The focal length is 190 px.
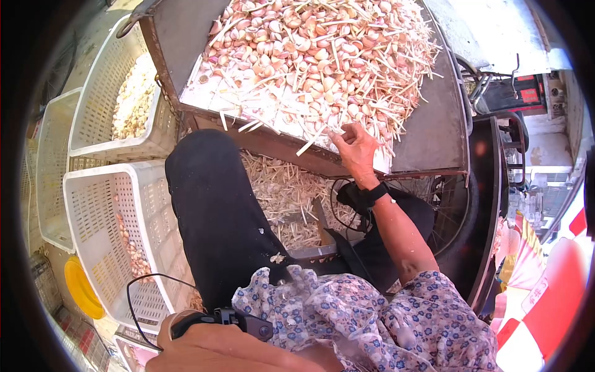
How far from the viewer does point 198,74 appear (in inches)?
10.79

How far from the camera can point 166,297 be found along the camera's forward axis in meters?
0.327

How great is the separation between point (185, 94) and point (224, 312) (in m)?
0.369

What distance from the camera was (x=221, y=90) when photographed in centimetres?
30.2

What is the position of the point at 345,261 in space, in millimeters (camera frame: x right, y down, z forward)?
(76, 143, 389)

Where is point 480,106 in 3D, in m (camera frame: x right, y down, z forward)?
(5.937, -3.116, 4.042)

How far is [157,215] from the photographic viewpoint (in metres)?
0.375

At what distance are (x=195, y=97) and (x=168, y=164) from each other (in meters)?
0.158

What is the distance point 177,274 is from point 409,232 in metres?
0.638

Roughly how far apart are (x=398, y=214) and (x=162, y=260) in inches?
22.49

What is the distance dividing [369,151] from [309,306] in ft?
0.898

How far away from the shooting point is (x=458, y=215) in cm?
57.3

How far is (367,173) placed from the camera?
33.6 cm

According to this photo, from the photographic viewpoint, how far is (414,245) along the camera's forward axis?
291mm

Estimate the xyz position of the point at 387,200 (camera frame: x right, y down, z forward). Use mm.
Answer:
(138, 10, 324)

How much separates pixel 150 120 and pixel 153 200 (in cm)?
19.6

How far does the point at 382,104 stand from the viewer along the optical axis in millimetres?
438

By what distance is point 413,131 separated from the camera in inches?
18.32
